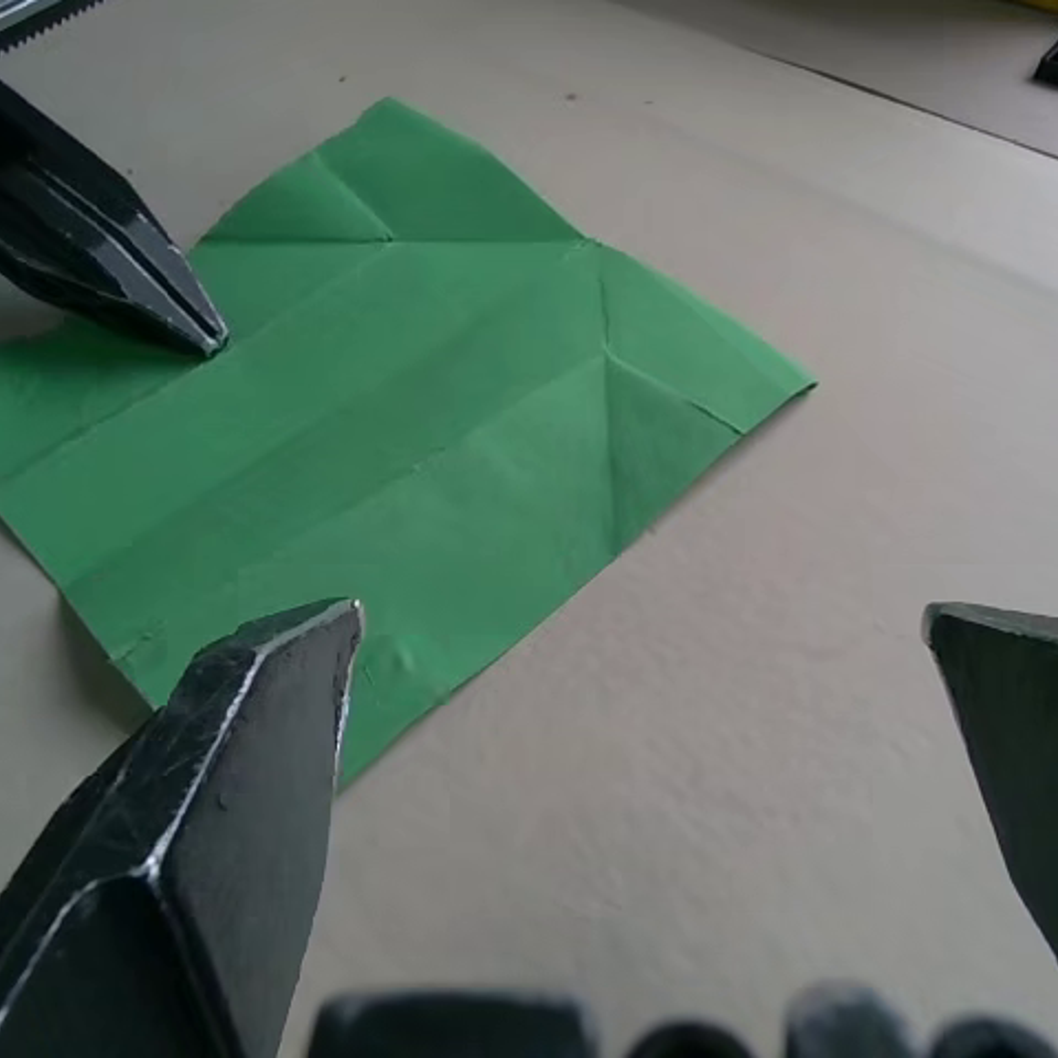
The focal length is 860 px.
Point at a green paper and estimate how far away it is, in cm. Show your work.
Position in the image: (461, 397)
Edge pixels: (83, 617), (563, 219)
Size in pixels = sqrt((563 - 83)^2 + (617 - 219)^2) = 624 px
True size ≈ 14.8 cm
Distance = focal length * true size / size in pixels = 860 * 14.8 / 624 = 20.4 cm
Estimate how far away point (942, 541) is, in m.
0.167
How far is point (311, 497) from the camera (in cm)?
18.0
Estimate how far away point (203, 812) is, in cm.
6.3
